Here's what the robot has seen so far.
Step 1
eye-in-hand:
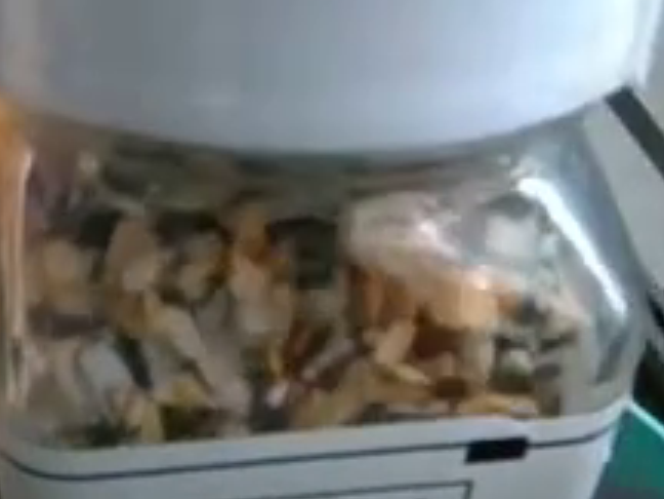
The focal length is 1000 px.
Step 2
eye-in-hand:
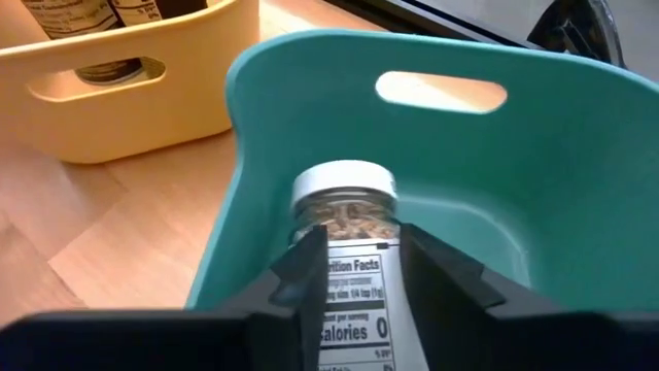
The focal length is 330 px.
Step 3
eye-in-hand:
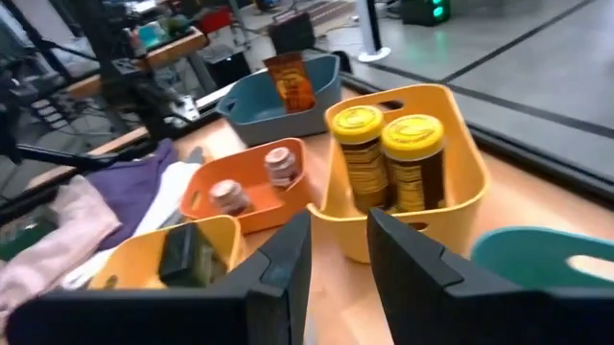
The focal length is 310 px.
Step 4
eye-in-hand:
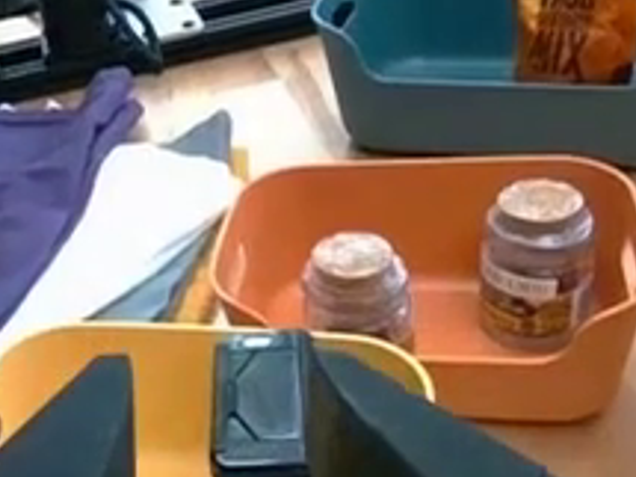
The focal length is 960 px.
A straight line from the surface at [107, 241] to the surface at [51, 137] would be 0.126 m long.
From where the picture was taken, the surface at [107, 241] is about 0.472 m away.
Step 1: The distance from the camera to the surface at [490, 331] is 0.065 m.
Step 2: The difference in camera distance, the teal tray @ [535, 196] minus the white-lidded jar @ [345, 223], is 0.034 m.
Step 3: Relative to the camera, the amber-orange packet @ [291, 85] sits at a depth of 0.508 m.
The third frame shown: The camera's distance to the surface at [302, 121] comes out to 0.487 m.
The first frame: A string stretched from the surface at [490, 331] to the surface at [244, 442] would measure 0.017 m.
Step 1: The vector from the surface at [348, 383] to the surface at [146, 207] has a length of 0.017 m.
